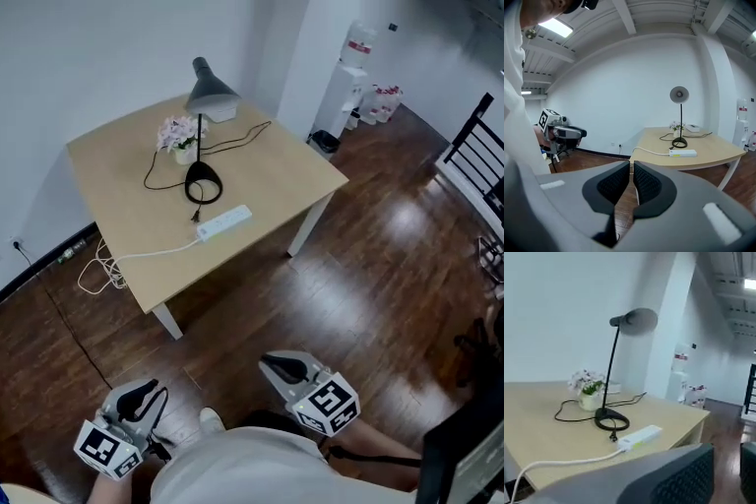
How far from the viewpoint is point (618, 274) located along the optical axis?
133.4 cm

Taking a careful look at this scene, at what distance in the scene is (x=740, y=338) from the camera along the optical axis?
3.464m

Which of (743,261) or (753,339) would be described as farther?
(753,339)

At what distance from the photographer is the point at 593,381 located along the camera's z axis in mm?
843

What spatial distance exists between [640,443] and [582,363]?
0.933 meters

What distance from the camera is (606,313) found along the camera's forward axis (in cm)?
140.0

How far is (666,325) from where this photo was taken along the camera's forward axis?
1.683 metres

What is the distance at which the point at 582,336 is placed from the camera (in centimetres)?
131.5

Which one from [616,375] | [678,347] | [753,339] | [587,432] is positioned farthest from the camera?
[753,339]

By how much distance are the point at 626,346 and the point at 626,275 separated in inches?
25.15

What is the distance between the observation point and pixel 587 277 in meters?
1.170

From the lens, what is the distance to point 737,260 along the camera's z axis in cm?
191.1

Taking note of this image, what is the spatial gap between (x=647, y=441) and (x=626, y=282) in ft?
4.297

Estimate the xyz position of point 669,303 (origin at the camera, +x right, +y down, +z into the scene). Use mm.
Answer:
(347, -745, 1614)

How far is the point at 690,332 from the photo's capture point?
264.6 centimetres

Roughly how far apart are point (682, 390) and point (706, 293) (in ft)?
6.296

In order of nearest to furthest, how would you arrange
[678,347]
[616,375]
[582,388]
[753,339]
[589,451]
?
[589,451], [582,388], [616,375], [678,347], [753,339]

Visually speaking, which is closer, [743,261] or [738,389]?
[743,261]

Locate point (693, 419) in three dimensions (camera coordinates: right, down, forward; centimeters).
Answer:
(31.5, 23.0, 86.8)

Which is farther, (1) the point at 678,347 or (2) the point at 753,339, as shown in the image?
(2) the point at 753,339

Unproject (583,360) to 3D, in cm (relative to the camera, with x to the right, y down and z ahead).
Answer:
(-34.5, -12.8, 138.0)

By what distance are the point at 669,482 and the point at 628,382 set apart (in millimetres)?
1687

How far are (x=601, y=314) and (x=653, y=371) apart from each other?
709 millimetres
